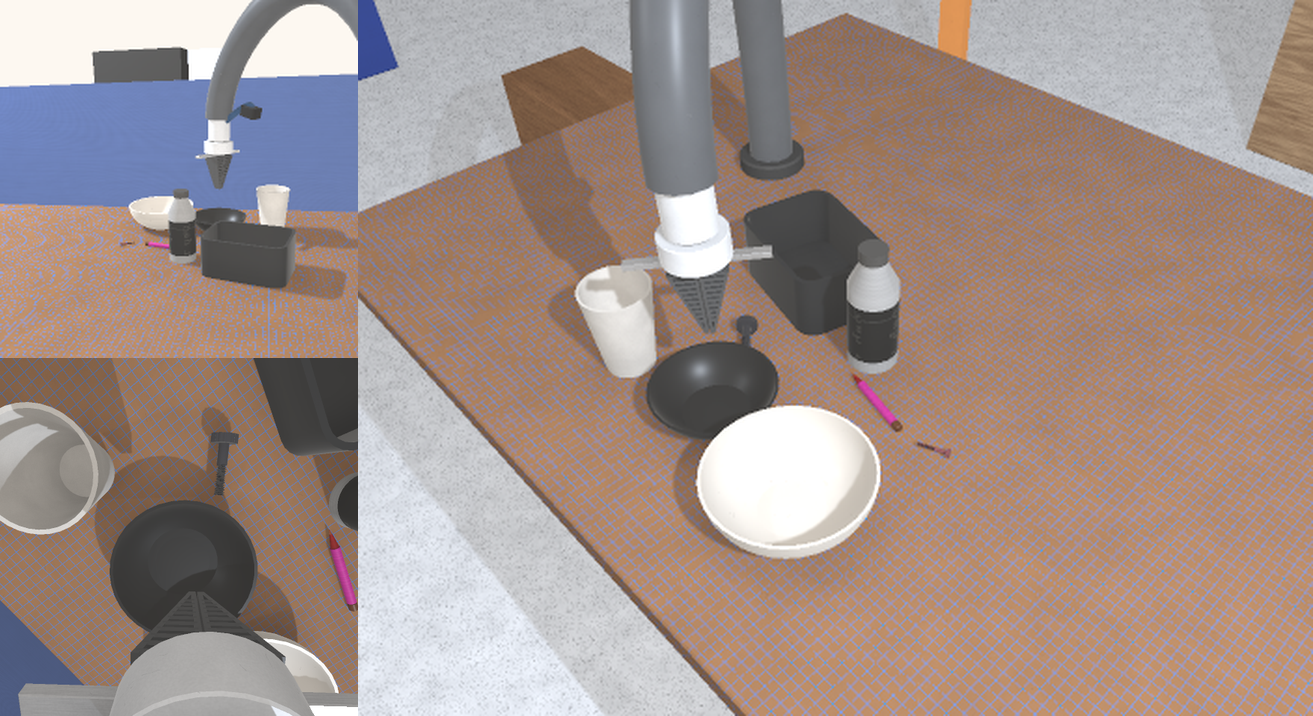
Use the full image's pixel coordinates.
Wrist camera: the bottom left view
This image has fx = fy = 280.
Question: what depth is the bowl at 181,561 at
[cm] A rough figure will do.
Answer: 28

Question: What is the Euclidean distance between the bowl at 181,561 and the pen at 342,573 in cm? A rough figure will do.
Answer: 16

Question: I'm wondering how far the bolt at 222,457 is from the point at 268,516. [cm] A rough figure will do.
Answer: 8

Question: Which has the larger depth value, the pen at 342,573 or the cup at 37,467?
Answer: pen

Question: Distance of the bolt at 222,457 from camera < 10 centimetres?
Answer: no

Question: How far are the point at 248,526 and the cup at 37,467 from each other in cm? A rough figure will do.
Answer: 19

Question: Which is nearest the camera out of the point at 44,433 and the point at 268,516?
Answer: point at 44,433

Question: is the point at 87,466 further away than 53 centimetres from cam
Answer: no

